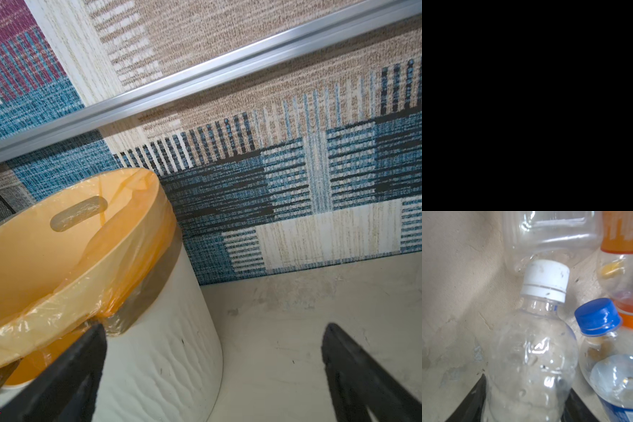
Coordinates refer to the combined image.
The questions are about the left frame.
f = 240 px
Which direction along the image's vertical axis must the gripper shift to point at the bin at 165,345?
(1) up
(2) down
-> 2
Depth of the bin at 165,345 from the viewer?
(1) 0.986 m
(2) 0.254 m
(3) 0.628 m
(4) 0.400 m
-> 2
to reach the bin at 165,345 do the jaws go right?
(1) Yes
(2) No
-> 2
